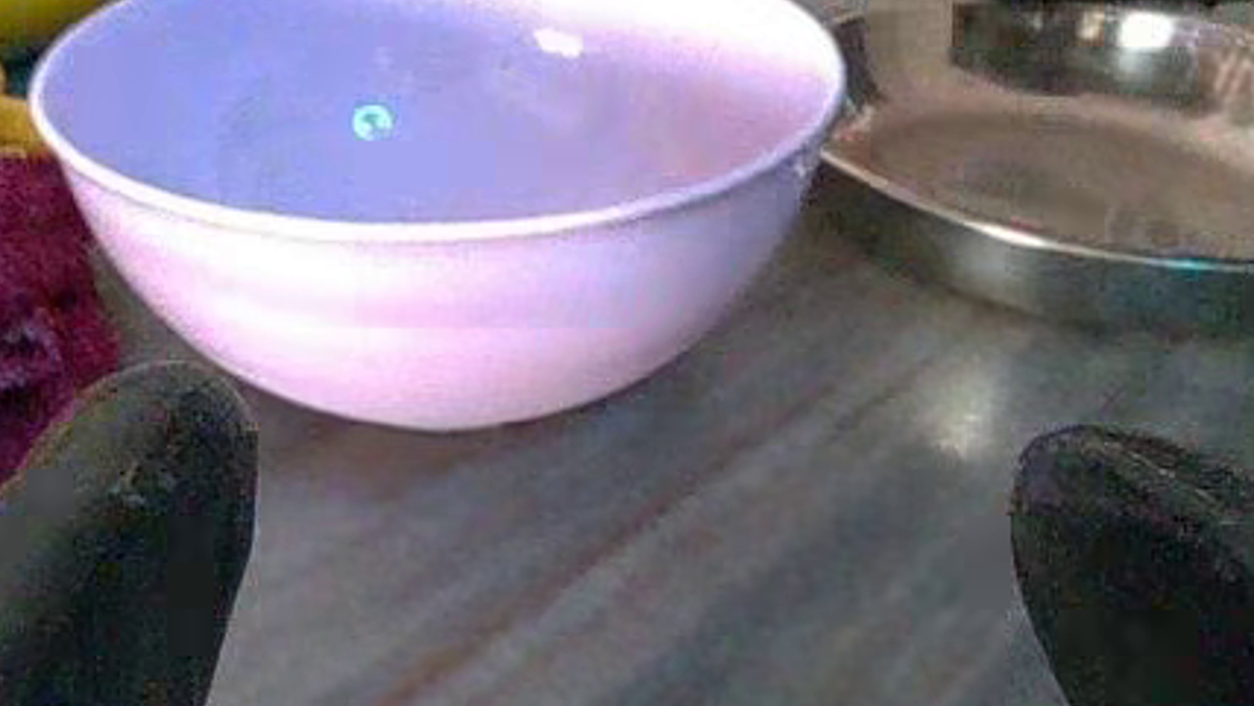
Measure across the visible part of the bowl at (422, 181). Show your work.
Actual size ≈ 11.1 cm
Edges: (68, 181), (807, 181)
Size in pixels = 807 - 68 = 739 px
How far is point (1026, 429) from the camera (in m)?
0.220
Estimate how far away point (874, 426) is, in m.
0.221
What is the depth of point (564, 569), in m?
0.191
